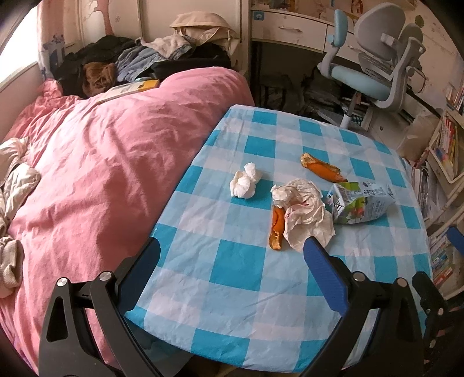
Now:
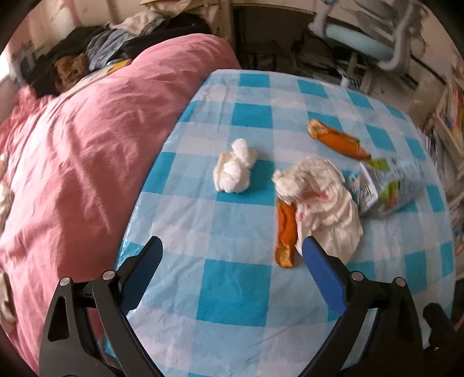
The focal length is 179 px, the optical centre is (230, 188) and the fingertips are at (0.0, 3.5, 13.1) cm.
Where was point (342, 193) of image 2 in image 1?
[318, 203]
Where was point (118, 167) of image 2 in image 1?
[158, 170]
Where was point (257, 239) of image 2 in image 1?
[258, 230]
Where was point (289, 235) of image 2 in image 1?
[279, 227]
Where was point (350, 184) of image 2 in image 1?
[327, 200]
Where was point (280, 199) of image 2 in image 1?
[275, 205]
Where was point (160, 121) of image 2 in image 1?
[190, 142]
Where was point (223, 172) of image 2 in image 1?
[237, 184]
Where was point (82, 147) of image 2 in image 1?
[126, 150]
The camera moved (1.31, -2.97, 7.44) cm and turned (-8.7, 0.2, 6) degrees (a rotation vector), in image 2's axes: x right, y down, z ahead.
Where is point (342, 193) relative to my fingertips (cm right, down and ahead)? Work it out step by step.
Match in image 1: (318, 203)
Lens distortion: significant, but it mostly cancels in the depth
With the camera's turn undone = (318, 203) rotated by (8.7, -0.2, -6) degrees = (317, 167)
Parallax in y = 167 - 193 = -26 px
Pixels from centre = 167 - 188 = -21 px
Depth = (focal length × move down - pixels from centre × move ahead) / parallax = (179 × (-2.97) - (-21) × 7.44) / (-26) = (-531.63 - (-156.24)) / (-26) = -375.39 / (-26) = 14.4 cm
Right of the camera ≈ 10.4 cm
Down from the camera ≈ 0.4 cm
From the fingertips = (right, down, depth) - fingertips = (10.4, 0.4, 14.4) - (0.0, 3.5, 13.1) = (10.4, -3.1, 1.3) cm
Between the fingers? no
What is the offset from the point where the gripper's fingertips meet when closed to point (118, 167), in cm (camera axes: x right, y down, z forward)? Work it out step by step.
Match in image 1: (158, 170)
Lens distortion: too large to triangulate
Estimated depth ≈ 17.3 cm
Right of the camera ≈ -12.8 cm
Down from the camera ≈ -2.4 cm
From the fingertips = (right, down, depth) - fingertips = (-12.8, -2.4, 17.3) - (0.0, 3.5, 13.1) = (-12.8, -5.9, 4.2) cm
Between the fingers? no
